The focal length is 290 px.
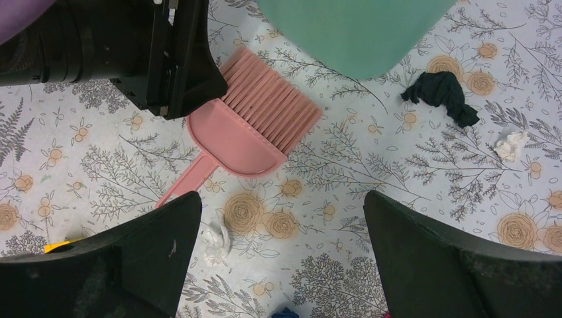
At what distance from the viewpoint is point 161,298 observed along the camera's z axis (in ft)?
0.34

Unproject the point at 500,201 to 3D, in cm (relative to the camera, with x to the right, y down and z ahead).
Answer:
(22.4, 4.0, 29.3)

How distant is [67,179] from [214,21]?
23.6 centimetres

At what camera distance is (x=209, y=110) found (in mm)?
306

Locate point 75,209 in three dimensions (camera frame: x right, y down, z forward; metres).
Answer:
(-0.220, 0.050, 0.300)

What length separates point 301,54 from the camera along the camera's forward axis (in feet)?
1.04

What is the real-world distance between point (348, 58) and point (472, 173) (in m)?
0.18

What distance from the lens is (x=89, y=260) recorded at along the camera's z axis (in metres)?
0.07

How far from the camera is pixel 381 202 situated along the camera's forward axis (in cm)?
12.5

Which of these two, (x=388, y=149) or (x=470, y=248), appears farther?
(x=388, y=149)

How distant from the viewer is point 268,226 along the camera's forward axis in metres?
0.29

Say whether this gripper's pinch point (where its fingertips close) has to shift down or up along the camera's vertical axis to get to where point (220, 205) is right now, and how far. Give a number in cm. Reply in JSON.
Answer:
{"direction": "down", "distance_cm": 2.6}

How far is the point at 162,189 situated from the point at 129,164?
46mm

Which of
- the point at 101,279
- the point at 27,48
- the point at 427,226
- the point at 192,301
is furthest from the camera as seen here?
the point at 192,301

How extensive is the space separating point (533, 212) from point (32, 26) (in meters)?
0.43

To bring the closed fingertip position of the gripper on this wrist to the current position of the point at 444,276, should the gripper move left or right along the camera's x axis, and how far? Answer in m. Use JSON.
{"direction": "right", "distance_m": 0.043}

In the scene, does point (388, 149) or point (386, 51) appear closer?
point (386, 51)

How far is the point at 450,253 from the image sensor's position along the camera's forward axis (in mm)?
72

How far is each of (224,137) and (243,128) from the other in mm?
23

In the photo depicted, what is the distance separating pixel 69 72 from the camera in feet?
0.55

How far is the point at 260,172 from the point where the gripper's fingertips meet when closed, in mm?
149

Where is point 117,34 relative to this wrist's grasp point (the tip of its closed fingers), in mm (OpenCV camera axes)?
(-103, -98, 28)

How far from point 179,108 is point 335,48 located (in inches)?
5.94

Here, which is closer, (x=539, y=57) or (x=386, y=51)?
(x=386, y=51)

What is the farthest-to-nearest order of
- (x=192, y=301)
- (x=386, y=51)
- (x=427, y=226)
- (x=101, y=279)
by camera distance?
(x=192, y=301)
(x=386, y=51)
(x=427, y=226)
(x=101, y=279)

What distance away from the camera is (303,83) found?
314 mm

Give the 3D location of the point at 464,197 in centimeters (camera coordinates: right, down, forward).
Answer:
(18.7, 3.7, 29.5)
